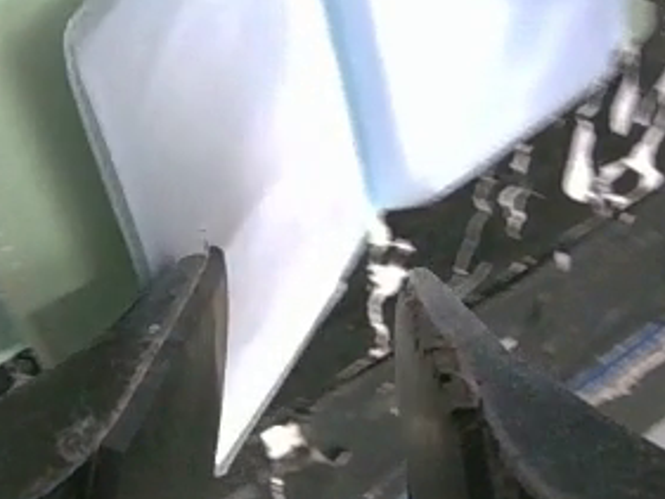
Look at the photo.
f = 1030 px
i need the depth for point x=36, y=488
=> about 6.8 centimetres
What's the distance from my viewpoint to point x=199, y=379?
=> about 11.6 centimetres
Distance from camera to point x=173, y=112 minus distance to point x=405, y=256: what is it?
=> about -9.7 centimetres
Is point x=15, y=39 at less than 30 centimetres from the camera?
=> yes
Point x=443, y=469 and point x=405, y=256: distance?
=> about 14.9 centimetres
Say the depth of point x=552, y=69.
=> about 21.1 centimetres
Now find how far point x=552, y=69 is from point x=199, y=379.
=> about 12.4 centimetres
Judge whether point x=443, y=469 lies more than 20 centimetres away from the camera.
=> no
